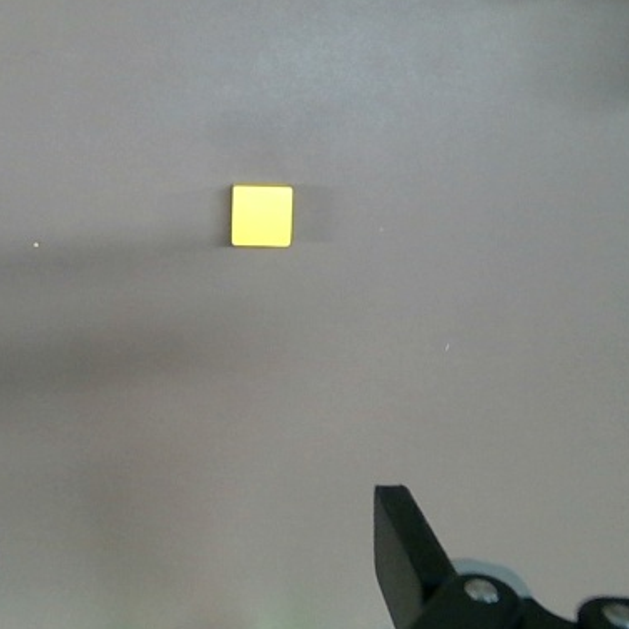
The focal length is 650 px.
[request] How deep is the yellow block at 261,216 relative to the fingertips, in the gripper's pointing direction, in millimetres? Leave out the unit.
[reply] 383
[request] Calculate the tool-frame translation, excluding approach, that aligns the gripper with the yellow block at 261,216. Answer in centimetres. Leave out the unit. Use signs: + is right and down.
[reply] 4.2, -5.6
